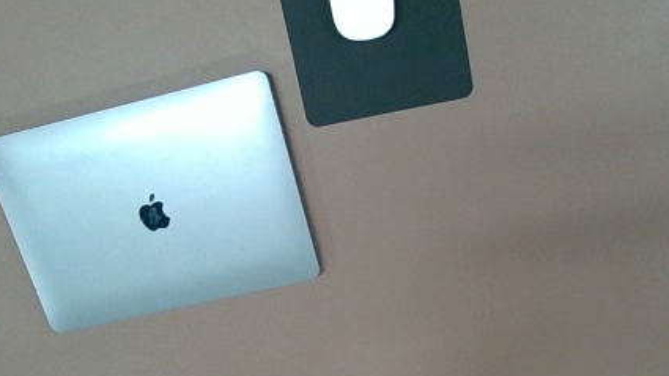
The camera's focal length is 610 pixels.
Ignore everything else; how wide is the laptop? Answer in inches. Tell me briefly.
About 8.3 inches, judging by the image.

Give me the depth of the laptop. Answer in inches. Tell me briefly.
Looks like 24.3 inches.

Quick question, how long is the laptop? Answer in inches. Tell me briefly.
I'd put the laptop at 12.0 inches.

